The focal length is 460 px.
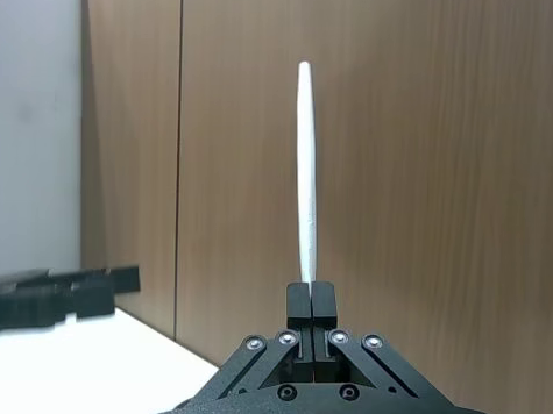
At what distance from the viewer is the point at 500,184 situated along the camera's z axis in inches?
14.38

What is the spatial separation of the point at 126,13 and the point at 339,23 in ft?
1.57

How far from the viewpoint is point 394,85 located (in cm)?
43.0

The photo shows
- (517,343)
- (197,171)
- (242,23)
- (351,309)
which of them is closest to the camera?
(517,343)

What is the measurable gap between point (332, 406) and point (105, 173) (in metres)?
0.85

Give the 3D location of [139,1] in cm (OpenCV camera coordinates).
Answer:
(-23.0, -34.5, 75.6)

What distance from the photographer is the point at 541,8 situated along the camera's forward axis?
33.6cm

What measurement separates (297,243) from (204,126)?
23.3 centimetres

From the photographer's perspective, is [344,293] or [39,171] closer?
[344,293]

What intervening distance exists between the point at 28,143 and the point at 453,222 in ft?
2.62

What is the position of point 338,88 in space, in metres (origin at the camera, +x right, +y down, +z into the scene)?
(0.064, -0.124, 0.477)

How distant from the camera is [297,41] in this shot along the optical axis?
1.687 feet

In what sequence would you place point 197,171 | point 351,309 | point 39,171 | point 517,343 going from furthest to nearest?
1. point 39,171
2. point 197,171
3. point 351,309
4. point 517,343

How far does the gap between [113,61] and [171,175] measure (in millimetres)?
282

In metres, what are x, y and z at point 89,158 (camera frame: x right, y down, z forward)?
(-0.380, -0.098, 0.929)

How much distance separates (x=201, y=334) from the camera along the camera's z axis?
68.4 centimetres

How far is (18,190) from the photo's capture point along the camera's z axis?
0.87 meters

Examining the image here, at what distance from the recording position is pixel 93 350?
0.69 meters

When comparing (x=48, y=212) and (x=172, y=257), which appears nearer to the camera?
(x=172, y=257)

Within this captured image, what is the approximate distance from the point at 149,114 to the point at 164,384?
0.42 meters

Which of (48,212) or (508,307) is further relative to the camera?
(48,212)

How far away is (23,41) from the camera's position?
84.1 centimetres

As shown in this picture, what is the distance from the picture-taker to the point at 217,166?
2.067ft
